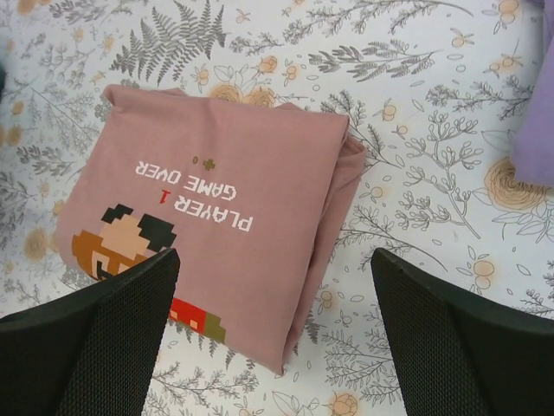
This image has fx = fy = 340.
What's the remaining forward stroke to the pink cloth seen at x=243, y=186 in m? Return JSON.

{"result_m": 0.122}

Sideways, where's the pink cloth compared to the fingertips in m? Return JSON. Positive means right.

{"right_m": -0.028}

Compute the lateral displacement of the lavender shirt seen at x=533, y=145 from the center of the fingertips. Give it in m. Return JSON. Positive means right.

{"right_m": 0.158}

Approach-axis distance from fingertips to the lavender shirt seen at x=533, y=145, please. Give it in m. Return JSON.

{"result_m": 0.084}

